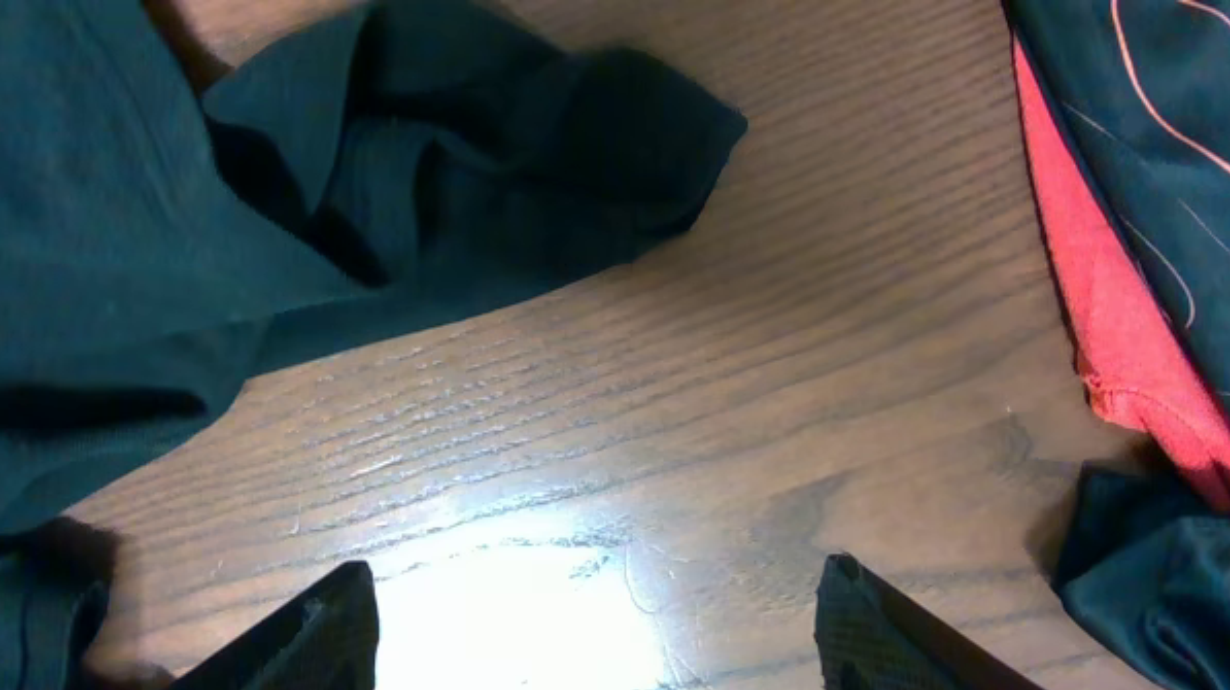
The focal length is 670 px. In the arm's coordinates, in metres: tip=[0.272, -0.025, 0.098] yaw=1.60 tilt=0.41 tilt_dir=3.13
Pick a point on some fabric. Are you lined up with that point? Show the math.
Fabric: pixel (1148, 394)
Going straight down, the gripper lands at: (586, 474)
Gap right in the image: about 0.163 m
Gap up in the image: about 0.026 m
Image right, in the arm's axes = (cos(yaw), sin(yaw)) = (cos(1.60), sin(1.60)) = (-0.029, 1.000)
Image up, in the arm's axes = (-sin(yaw), cos(yaw)) = (-1.000, -0.029)
Move = gap right * image right + gap up * image up = 0.163 * (-0.029, 1.000) + 0.026 * (-1.000, -0.029) = (-0.031, 0.162) m
New position = tip + move = (0.272, -0.025) + (-0.031, 0.162) = (0.241, 0.137) m
Length of the move = sqrt((-0.031)^2 + 0.162^2) = 0.165 m
Lined up (within 0.02 m)? 0.165 >= 0.02, so no
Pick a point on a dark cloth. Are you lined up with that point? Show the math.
Dark cloth: pixel (1154, 583)
Going straight down, the gripper lands at: (586, 474)
Gap right in the image: about 0.166 m
Gap up in the image: about -0.029 m
Image right, in the arm's axes = (cos(yaw), sin(yaw)) = (cos(1.60), sin(1.60)) = (-0.029, 1.000)
Image up, in the arm's axes = (-sin(yaw), cos(yaw)) = (-1.000, -0.029)
Move = gap right * image right + gap up * image up = 0.166 * (-0.029, 1.000) + (-0.029) * (-1.000, -0.029) = (0.024, 0.167) m
New position = tip + move = (0.272, -0.025) + (0.024, 0.167) = (0.296, 0.142) m
Length of the move = sqrt(0.024^2 + 0.167^2) = 0.169 m
Lined up (within 0.02 m)? 0.169 >= 0.02, so no
